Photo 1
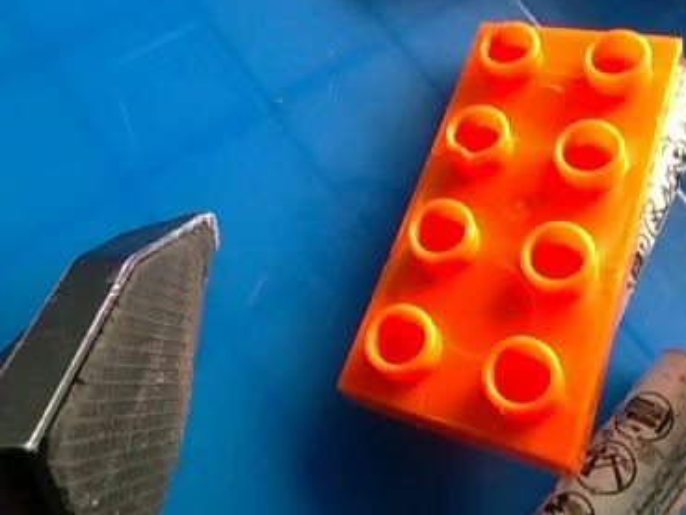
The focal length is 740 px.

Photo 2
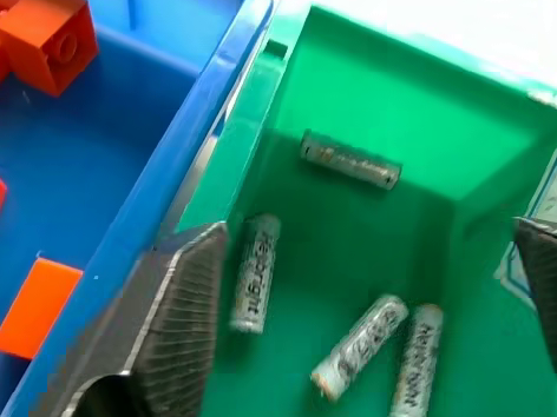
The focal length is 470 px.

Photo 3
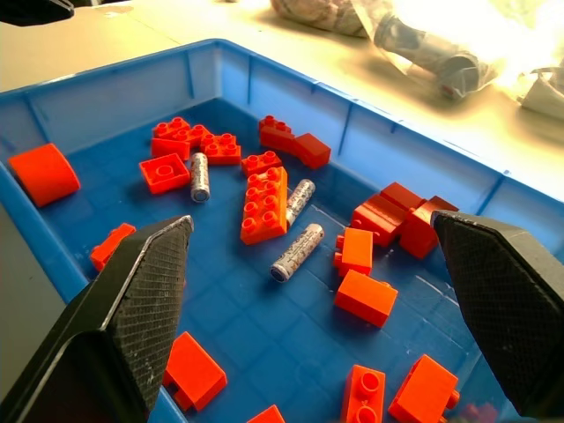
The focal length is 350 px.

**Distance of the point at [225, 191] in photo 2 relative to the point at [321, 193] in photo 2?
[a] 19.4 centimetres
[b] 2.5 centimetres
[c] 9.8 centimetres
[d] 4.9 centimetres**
c

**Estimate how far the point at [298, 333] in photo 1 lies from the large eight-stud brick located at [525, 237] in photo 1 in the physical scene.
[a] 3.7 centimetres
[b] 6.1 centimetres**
a

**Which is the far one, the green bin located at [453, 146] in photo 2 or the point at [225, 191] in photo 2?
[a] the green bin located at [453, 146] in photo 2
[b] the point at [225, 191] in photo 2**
a

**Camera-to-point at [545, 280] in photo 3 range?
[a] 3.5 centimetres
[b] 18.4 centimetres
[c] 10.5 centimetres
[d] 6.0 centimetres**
d

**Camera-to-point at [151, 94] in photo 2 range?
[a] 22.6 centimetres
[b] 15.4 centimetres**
a

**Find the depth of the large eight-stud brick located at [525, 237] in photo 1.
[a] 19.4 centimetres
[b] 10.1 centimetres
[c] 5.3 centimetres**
b

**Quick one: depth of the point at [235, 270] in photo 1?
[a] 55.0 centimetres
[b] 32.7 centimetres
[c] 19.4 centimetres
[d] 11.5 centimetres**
d

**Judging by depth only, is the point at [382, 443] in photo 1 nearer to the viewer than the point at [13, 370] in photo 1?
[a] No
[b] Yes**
a

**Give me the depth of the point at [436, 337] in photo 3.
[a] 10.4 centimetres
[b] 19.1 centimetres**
b

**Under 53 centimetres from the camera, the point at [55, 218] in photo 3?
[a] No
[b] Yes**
b

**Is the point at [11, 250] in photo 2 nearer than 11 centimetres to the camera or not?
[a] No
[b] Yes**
a

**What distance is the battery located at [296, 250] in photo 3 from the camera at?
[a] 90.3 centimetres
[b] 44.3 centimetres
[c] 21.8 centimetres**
c

